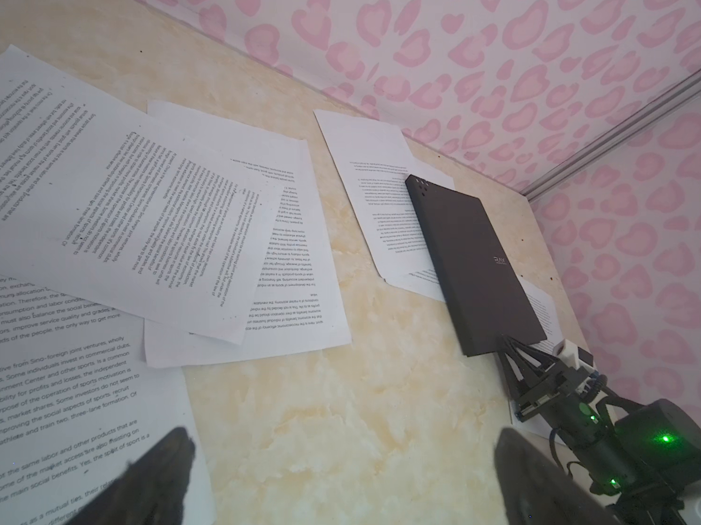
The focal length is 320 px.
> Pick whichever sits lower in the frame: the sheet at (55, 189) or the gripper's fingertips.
the gripper's fingertips
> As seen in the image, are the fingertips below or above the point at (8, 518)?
above
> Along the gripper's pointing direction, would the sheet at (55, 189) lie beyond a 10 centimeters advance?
yes
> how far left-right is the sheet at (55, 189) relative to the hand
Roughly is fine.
left 0.25 meters
